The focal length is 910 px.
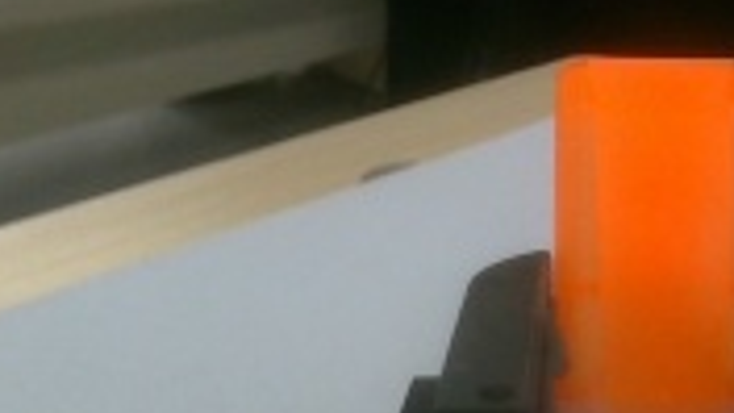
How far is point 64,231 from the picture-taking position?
1.539 feet

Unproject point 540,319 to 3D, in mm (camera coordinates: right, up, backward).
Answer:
(17, -11, -86)

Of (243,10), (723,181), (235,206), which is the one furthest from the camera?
(243,10)

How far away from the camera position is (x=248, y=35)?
1.771 m

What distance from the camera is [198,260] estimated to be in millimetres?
395

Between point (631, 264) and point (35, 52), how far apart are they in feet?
5.175

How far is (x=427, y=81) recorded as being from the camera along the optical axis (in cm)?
166.1

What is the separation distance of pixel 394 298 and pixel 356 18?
160.4 centimetres

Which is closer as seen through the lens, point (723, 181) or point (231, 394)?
point (723, 181)

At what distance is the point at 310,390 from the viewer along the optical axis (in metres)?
0.321

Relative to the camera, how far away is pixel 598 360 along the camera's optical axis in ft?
0.287

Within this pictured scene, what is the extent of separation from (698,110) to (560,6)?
1433 mm

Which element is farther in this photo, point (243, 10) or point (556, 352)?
point (243, 10)

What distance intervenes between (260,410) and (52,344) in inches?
3.37

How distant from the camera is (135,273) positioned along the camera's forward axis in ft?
1.273

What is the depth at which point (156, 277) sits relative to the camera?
0.385 m

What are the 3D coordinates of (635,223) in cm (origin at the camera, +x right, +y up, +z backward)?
(2.6, -0.1, -8.5)

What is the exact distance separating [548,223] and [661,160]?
33.8cm

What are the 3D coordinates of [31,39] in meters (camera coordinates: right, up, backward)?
(-0.495, 0.250, -1.548)

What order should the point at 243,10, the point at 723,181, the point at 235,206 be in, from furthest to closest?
the point at 243,10 > the point at 235,206 > the point at 723,181

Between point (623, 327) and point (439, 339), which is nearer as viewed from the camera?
point (623, 327)

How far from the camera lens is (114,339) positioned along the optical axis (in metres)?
0.350

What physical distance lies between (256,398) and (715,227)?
252 millimetres
